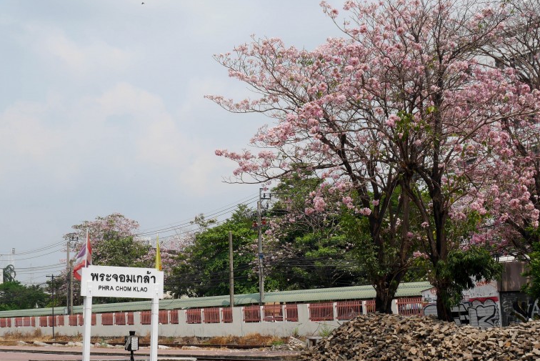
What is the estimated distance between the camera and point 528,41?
28851mm

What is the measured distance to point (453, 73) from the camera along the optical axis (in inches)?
1000

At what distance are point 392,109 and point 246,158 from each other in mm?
5712

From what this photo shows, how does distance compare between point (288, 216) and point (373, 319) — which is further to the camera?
point (288, 216)

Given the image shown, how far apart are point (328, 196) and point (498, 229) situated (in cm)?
844

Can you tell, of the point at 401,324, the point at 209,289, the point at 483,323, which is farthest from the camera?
the point at 209,289

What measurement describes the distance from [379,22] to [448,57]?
112 inches

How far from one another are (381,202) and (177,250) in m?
49.0

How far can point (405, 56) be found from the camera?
2494cm

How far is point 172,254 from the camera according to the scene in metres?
69.8

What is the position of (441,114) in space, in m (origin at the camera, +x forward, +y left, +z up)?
(25.06, -6.19, 2.37)

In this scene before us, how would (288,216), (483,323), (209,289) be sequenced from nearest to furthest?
(483,323) → (288,216) → (209,289)

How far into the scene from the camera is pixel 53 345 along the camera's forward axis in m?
41.5

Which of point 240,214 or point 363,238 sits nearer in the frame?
point 363,238

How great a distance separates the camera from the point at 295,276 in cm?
5447

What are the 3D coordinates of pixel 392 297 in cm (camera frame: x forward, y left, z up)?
(2594, -462, -440)

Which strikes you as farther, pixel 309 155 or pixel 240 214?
pixel 240 214

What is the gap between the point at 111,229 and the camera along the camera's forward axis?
7731 cm

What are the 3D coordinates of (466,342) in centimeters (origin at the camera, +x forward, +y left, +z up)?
(2008, -571, -471)

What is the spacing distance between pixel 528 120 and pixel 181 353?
17451 mm

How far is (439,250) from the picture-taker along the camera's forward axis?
24.9m

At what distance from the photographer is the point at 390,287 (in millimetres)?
26014

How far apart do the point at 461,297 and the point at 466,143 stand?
5517 mm
